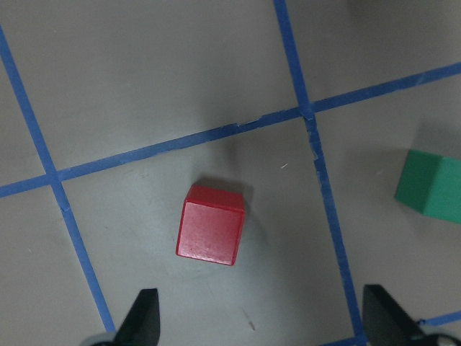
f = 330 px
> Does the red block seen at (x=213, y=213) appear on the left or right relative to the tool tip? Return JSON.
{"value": "left"}
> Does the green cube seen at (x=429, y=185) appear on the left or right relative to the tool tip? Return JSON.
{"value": "right"}
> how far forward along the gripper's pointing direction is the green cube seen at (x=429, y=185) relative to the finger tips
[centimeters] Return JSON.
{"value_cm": 10.8}
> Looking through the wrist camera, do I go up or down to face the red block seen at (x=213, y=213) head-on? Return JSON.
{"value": "up"}
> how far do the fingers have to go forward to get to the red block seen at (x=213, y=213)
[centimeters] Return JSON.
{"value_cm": 10.0}
